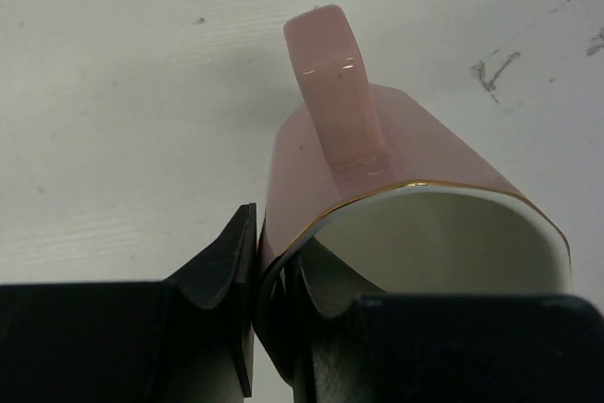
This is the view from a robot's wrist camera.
To grasp the handle near 334,98, what opening width is needed? Answer in m.
Answer: 0.016 meters
Which is further off, the white table near 86,54 or the handle near 334,98?
Options: the white table | the handle
Answer: the white table
Camera-to-dark scuff near 493,70 range?
Options: 0.293 meters | 0.144 meters
Answer: 0.293 meters
Determine the length of the handle near 334,98.
Options: 0.019 meters | 0.066 meters | 0.029 meters | 0.044 meters
Answer: 0.044 meters
